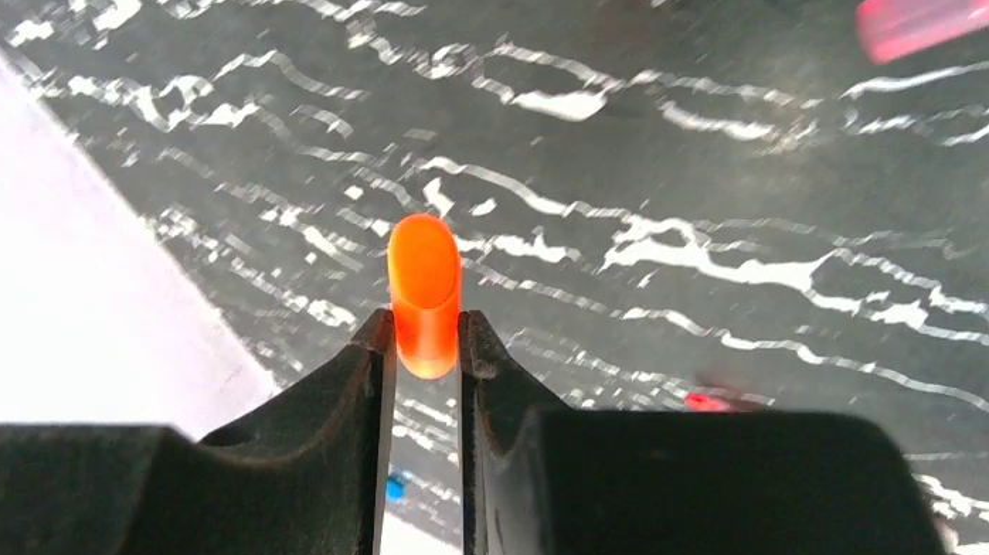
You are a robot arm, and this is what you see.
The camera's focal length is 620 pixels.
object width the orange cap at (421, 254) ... 0.014 m
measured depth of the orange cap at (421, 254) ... 0.130 m
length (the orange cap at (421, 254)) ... 0.036 m
